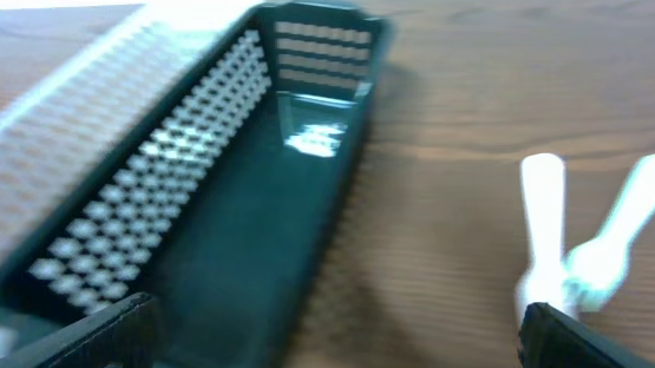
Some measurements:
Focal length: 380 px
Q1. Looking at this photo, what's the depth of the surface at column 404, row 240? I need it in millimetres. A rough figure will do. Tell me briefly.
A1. Depth: 264 millimeters.

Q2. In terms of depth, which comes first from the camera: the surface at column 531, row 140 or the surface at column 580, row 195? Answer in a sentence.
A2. The surface at column 580, row 195 is the nearer one.

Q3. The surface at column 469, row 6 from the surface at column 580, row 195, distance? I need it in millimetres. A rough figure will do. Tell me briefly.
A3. About 324 millimeters.

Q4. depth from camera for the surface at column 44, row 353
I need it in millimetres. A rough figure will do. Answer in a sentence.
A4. The camera is 64 millimeters from the surface at column 44, row 353.

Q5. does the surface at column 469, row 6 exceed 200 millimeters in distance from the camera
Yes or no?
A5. yes

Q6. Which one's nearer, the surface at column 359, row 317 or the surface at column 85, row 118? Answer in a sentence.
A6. The surface at column 359, row 317 sits closer.

